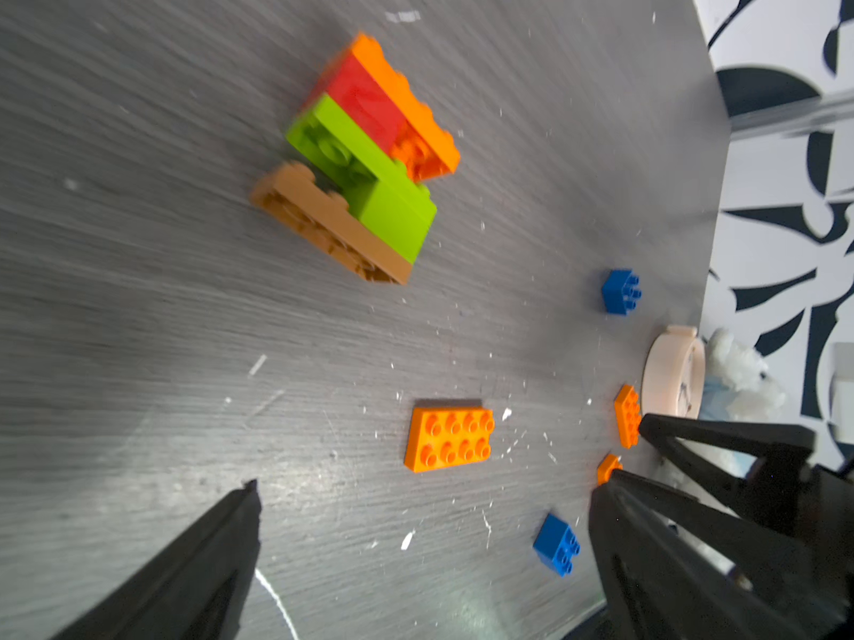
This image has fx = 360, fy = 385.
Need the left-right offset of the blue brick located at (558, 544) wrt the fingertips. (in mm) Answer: right by 119
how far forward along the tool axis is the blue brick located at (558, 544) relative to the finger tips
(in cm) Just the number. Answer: 12.2
